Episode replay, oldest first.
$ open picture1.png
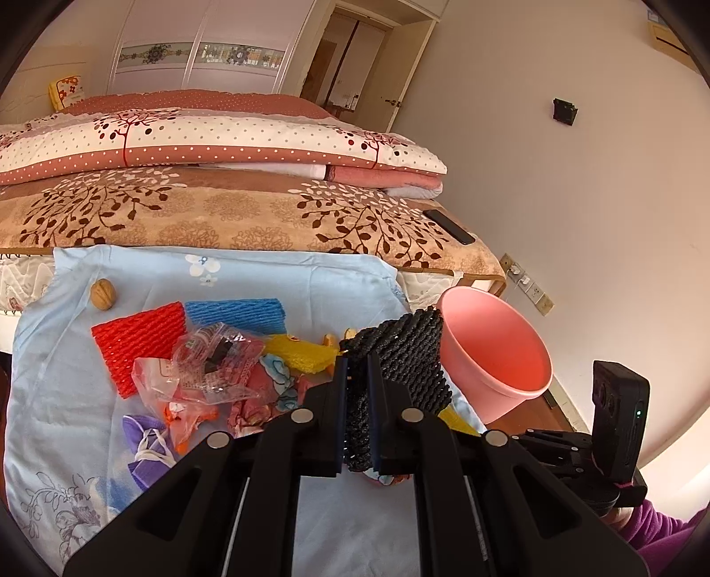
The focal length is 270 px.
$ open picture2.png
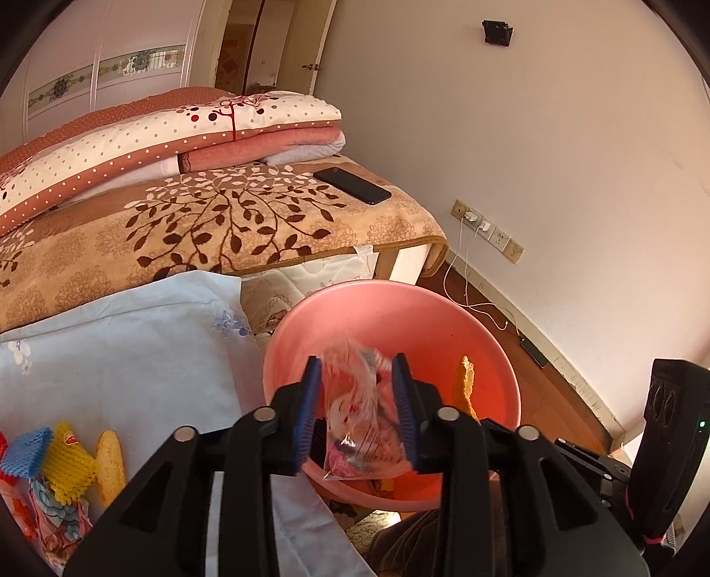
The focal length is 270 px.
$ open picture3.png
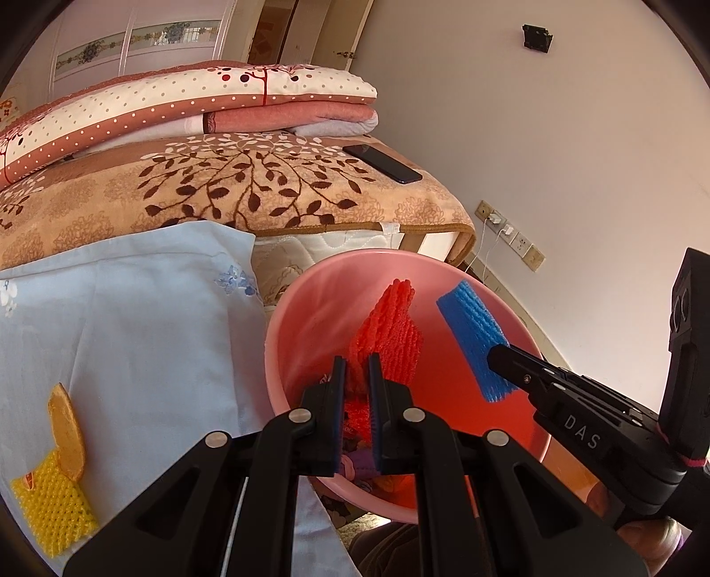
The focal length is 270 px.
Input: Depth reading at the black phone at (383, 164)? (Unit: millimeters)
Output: Roughly 463 millimeters from the viewpoint.
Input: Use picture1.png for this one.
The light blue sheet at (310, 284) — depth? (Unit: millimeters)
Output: I'd say 366 millimeters.
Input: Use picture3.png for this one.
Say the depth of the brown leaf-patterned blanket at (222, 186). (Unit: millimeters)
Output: It's 295 millimeters away.
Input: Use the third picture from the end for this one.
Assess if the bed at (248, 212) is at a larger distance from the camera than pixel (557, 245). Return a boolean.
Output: false
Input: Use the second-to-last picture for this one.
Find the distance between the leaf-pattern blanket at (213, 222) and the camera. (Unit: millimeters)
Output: It's roughly 340 millimeters from the lens.
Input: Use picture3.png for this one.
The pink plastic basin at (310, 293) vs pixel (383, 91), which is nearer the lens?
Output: Going with the pink plastic basin at (310, 293).
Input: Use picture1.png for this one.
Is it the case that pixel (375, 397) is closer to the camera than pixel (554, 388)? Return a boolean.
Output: true
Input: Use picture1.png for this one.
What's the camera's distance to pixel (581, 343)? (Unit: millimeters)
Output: It's 994 millimeters away.
